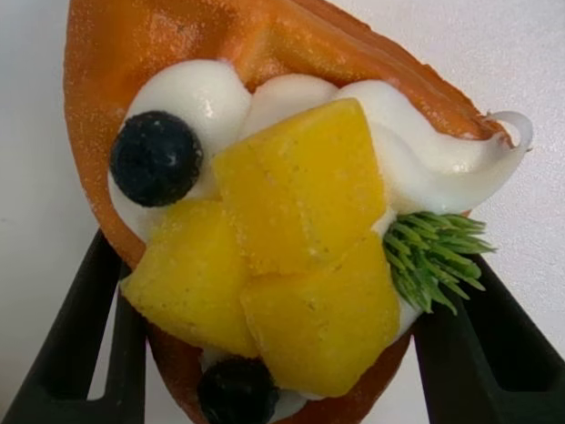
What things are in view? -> Waffle, white cream, yellow fruit chunks, dark berries, green sprig, black gripper fingers, white surface.
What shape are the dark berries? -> The dark berries are round.
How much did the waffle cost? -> Can't tell from the photo.
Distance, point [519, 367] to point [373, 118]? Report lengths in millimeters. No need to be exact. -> roughly 47mm
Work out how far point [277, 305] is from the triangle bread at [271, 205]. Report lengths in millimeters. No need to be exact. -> Just about 15mm.
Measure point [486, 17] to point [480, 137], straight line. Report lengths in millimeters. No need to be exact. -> They're about 45mm apart.
